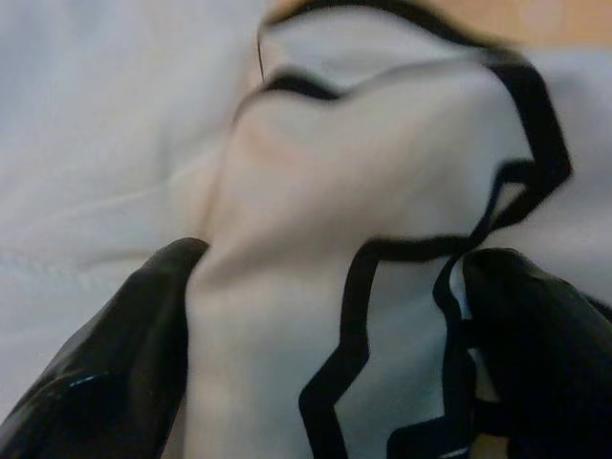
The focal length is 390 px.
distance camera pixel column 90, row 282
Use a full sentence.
From where the picture was taken, pixel column 90, row 282 is about 9.5 centimetres away.

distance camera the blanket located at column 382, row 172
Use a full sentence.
From where the picture was taken, the blanket located at column 382, row 172 is about 7.0 centimetres away.

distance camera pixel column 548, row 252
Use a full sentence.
From where the picture was taken, pixel column 548, row 252 is about 9.1 centimetres away.

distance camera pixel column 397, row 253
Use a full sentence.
From where the picture was taken, pixel column 397, row 253 is about 7.6 centimetres away.

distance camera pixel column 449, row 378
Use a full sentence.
From where the picture was taken, pixel column 449, row 378 is about 8.1 centimetres away.

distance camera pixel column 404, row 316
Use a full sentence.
From where the picture was taken, pixel column 404, row 316 is about 7.9 centimetres away.

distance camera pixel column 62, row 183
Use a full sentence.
The camera's distance to pixel column 62, row 183 comes out to 9.8 centimetres.

